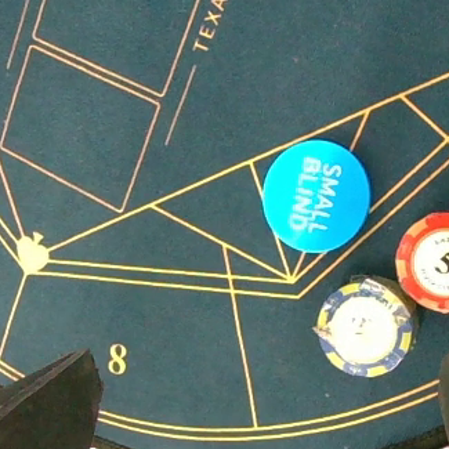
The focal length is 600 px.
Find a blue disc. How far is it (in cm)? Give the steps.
Location: (315, 192)
Endpoints: (316, 140), (316, 252)
Apparent size = 252 - 140 = 112 px
Actual size: about 5.0 cm
Distance from the camera = focal length * actual size / apparent size = 600 * 5.0 / 112 = 26.8 cm
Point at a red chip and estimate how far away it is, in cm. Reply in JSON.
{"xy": [446, 254], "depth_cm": 24.1}
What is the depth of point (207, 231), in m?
0.30
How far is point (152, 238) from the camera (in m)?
0.31
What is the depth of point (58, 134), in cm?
32.1
